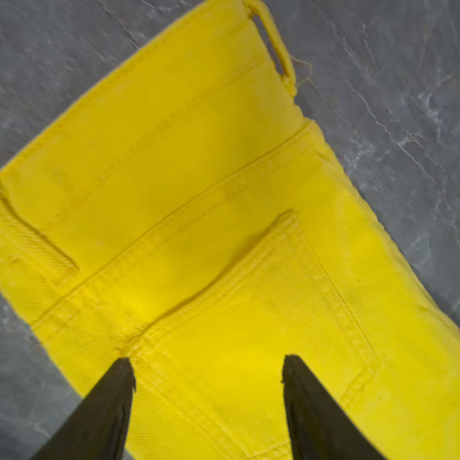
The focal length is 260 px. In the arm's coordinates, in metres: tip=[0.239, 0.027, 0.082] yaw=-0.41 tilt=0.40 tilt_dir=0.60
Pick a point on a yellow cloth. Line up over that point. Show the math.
Yellow cloth: pixel (181, 240)
Going straight down, the gripper lands at: (177, 303)
Error right in the picture ≈ 0.002 m
Error up in the picture ≈ 0.036 m
Picture right, in the arm's axes = (cos(yaw), sin(yaw)) = (cos(-0.41), sin(-0.41)) = (0.917, -0.399)
Picture up, in the arm's axes = (-sin(yaw), cos(yaw)) = (0.399, 0.917)
Move = error right · picture right + error up · picture up = 0.002 · (0.917, -0.399) + 0.036 · (0.399, 0.917) = (0.016, 0.032) m
New position = tip + move = (0.239, 0.027) + (0.016, 0.032) = (0.255, 0.059) m
Distance to move = √(0.016² + 0.032²) = 0.036 m
Lined up to begin with (within 0.02 m)? 0.036 ≥ 0.02, so no
